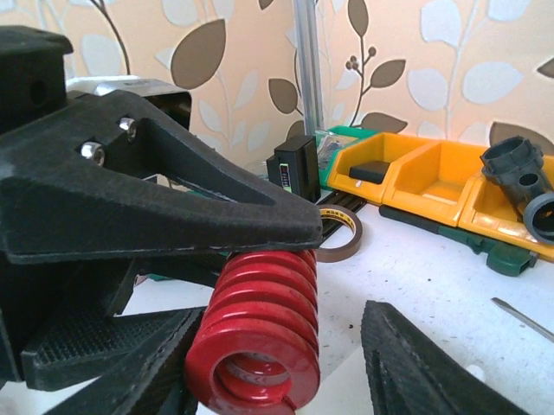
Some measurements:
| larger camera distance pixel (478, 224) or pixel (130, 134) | Pixel (478, 224). |
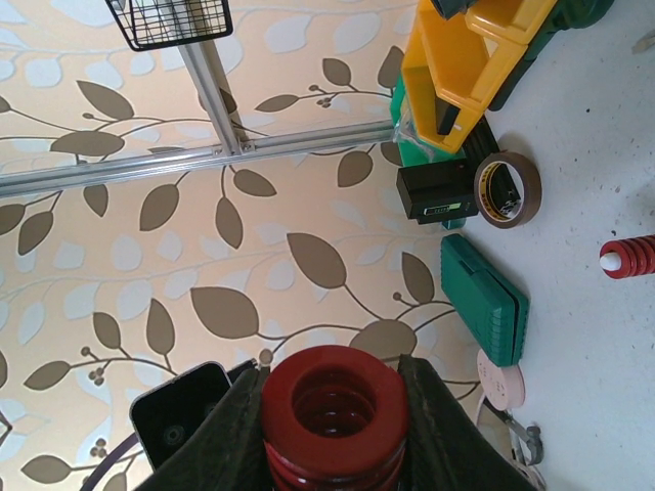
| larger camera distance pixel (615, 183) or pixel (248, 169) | Pixel (248, 169). |
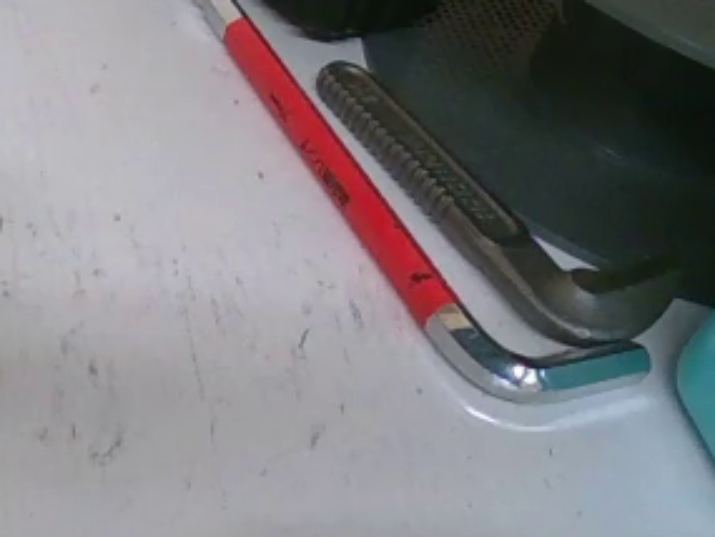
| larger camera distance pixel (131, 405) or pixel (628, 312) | Pixel (628, 312). |
